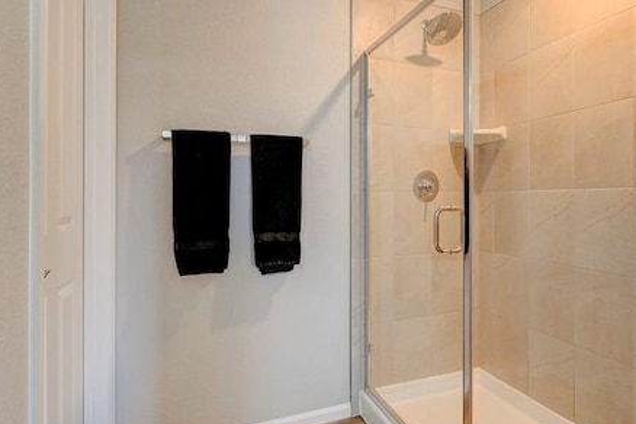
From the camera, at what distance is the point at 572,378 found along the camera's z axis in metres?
1.56

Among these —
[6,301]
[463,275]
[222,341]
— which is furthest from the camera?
[222,341]

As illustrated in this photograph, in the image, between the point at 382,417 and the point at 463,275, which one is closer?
the point at 463,275

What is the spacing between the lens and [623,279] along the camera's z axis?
137cm

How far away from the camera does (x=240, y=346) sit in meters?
1.66

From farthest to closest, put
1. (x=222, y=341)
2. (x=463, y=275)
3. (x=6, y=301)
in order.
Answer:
(x=222, y=341) > (x=463, y=275) > (x=6, y=301)

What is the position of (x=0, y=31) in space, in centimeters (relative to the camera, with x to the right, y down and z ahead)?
(-56, -32, 65)

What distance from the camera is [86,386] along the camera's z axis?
1.38 metres

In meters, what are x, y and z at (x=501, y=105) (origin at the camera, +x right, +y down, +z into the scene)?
(0.99, -0.57, 1.88)

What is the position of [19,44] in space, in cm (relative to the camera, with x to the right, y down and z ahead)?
(-57, -32, 71)

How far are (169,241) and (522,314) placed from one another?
177 centimetres

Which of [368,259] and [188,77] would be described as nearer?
[188,77]

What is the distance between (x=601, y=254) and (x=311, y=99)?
1.45 meters

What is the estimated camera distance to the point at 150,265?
1.54 m

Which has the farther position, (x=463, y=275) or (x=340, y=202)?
(x=340, y=202)

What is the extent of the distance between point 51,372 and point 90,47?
1134mm

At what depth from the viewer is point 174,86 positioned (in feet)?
5.12

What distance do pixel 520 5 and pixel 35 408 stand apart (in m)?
2.40

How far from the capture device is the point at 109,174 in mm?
1404

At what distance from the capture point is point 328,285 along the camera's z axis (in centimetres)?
182

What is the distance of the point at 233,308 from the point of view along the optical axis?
1653 mm

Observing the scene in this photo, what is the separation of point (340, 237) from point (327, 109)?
2.14ft

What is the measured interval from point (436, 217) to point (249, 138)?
3.07 ft
